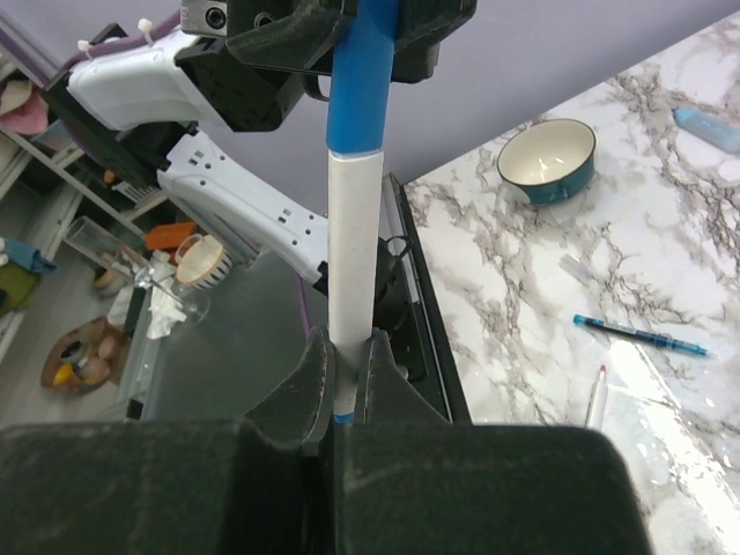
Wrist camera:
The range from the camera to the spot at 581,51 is 0.654 m.
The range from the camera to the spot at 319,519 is 0.063 m.
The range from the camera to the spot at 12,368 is 2.226 m.
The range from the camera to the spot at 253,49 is 0.109 m.
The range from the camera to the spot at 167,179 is 0.435 m.
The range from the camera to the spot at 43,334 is 2.423 m.
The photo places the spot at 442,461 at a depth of 0.033 m.
